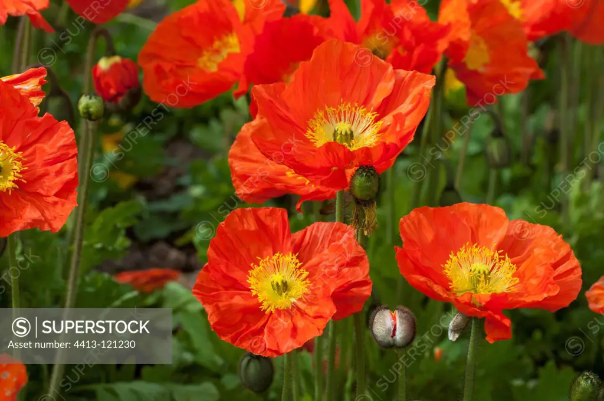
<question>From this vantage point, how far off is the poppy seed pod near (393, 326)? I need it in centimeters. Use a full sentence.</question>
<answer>Along the camera's viewing axis, the poppy seed pod near (393, 326) is 46.2 cm out.</answer>
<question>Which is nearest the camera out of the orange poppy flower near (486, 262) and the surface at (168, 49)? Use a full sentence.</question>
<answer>Checking the orange poppy flower near (486, 262) against the surface at (168, 49), the one with less depth is the orange poppy flower near (486, 262).</answer>
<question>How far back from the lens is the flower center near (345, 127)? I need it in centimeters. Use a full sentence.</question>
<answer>Measured from the camera, the flower center near (345, 127) is 47.9 cm away.</answer>
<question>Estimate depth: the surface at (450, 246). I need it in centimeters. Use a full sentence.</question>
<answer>The surface at (450, 246) appears at a camera distance of 47.8 cm.</answer>
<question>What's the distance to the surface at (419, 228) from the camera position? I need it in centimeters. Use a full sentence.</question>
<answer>The camera is separated from the surface at (419, 228) by 47.0 cm.</answer>
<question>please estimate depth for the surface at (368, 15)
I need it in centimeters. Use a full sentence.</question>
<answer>The surface at (368, 15) has a depth from the camera of 53.1 cm.</answer>
